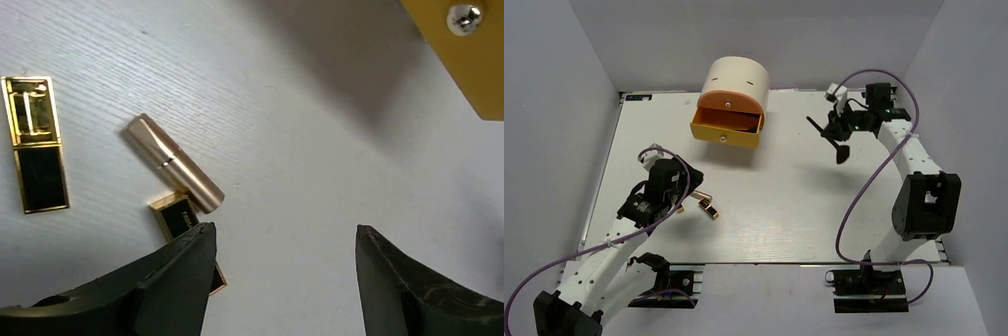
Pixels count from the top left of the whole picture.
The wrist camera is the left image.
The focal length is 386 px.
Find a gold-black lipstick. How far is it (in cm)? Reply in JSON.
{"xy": [34, 144], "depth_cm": 20.8}
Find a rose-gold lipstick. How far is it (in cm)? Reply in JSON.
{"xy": [175, 165], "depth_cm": 25.5}
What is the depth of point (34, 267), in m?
0.230
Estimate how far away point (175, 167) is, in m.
0.255
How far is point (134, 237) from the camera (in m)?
0.261
